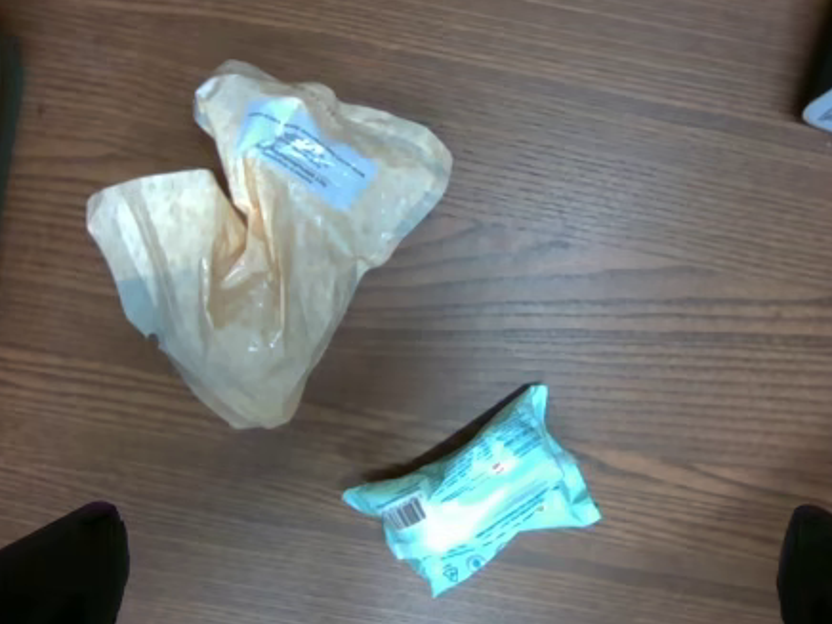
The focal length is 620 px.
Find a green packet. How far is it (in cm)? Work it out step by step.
Pixel: (504, 489)
Endpoints: (393, 550), (566, 452)
Apparent size = sqrt((566 - 393)^2 + (550 - 452)^2) = 199 px
Real size ≈ 11.2 cm
Distance = focal length * real size / apparent size = 620 * 11.2 / 199 = 34.9 cm
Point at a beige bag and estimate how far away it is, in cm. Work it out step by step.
Pixel: (237, 273)
Endpoints: (162, 349), (335, 95)
Apparent size = sqrt((335 - 162)^2 + (349 - 95)^2) = 307 px
Real size ≈ 16.1 cm
Distance = focal length * real size / apparent size = 620 * 16.1 / 307 = 32.5 cm
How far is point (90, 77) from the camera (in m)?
0.35
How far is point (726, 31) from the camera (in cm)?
37.3
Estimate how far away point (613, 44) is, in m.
0.37
